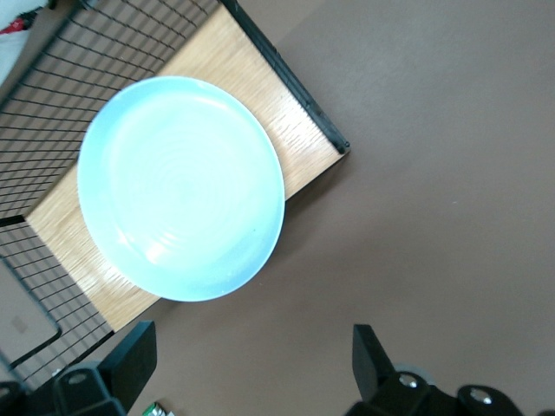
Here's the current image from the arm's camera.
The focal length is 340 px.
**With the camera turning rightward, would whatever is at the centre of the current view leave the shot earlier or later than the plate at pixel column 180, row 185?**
Later.

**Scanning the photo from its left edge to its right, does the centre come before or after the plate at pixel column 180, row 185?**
After.

